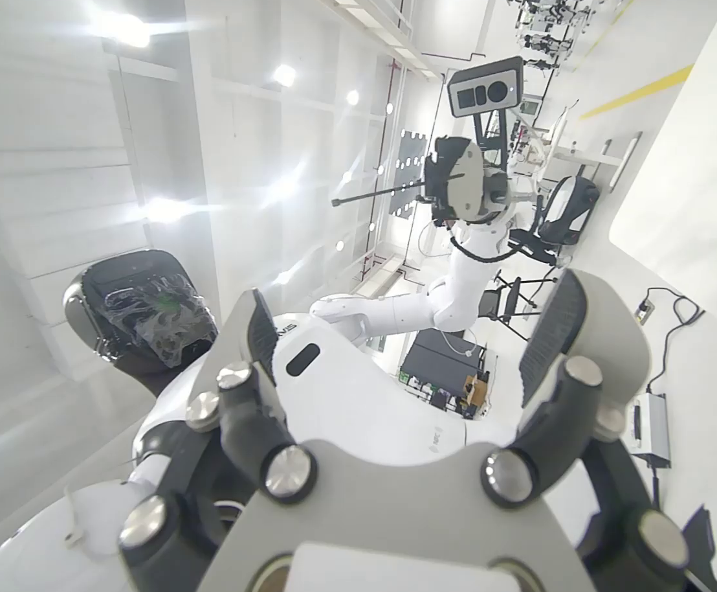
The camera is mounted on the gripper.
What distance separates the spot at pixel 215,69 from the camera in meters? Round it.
3.2 m

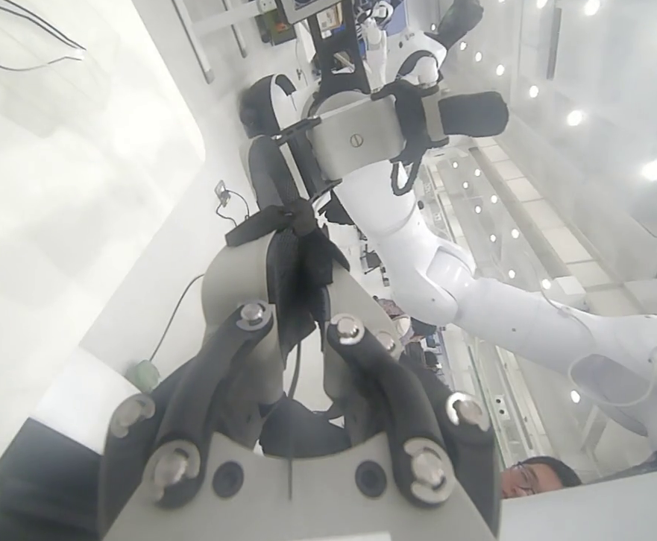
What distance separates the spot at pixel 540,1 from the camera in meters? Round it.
4.8 m

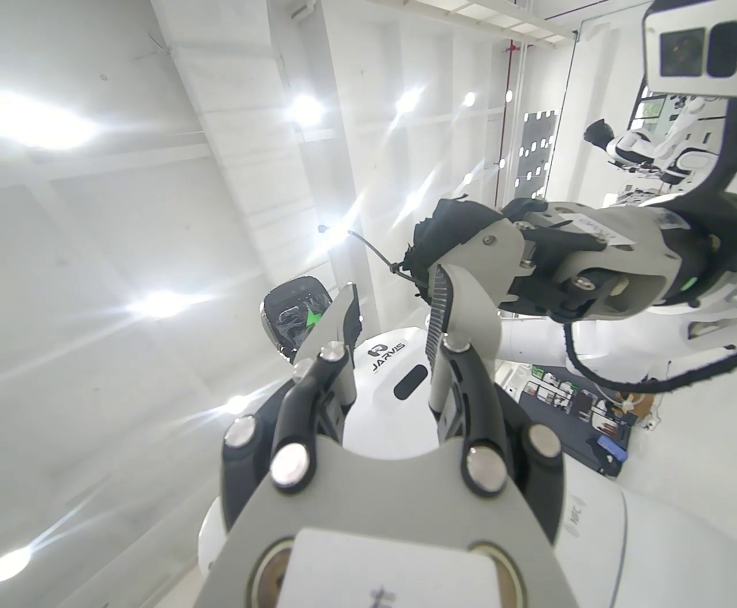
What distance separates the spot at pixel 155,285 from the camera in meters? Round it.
2.1 m

